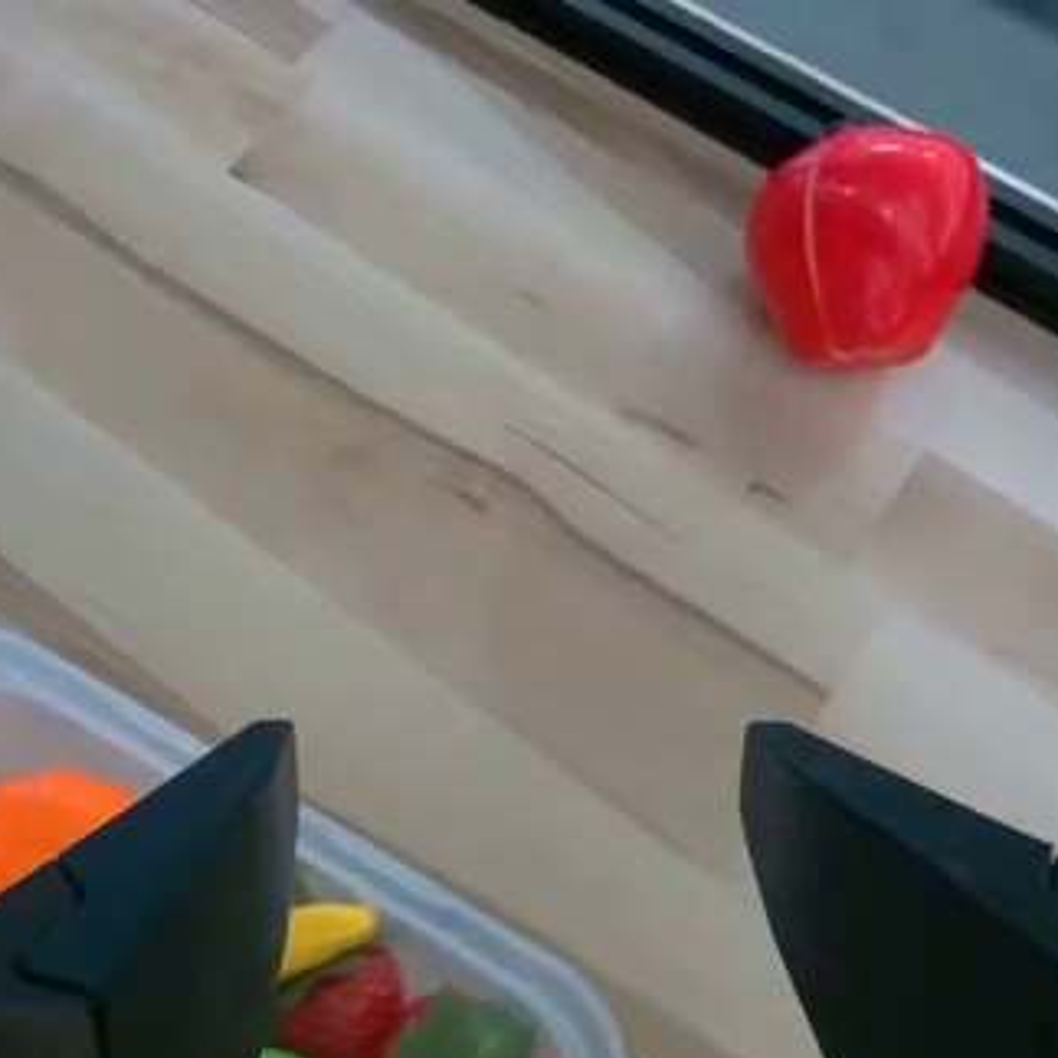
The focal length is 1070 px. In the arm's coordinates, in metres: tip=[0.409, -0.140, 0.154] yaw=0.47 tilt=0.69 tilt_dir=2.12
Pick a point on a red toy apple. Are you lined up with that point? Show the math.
Red toy apple: pixel (869, 214)
Where the gripper would land, going straight down: (539, 876)
Gap right in the image ≈ 0.085 m
Gap up in the image ≈ 0.154 m
Image right, in the arm's axes = (cos(yaw), sin(yaw)) = (cos(0.47), sin(0.47)) = (0.892, 0.453)
Image up, in the arm's axes = (-sin(yaw), cos(yaw)) = (-0.453, 0.892)
Move = gap right · image right + gap up · image up = 0.085 · (0.892, 0.453) + 0.154 · (-0.453, 0.892) = (0.006, 0.176) m
New position = tip + move = (0.409, -0.140) + (0.006, 0.176) = (0.415, 0.036) m
Distance to move = √(0.006² + 0.176²) = 0.176 m
Lined up (within 0.02 m)? 0.176 ≥ 0.02, so no
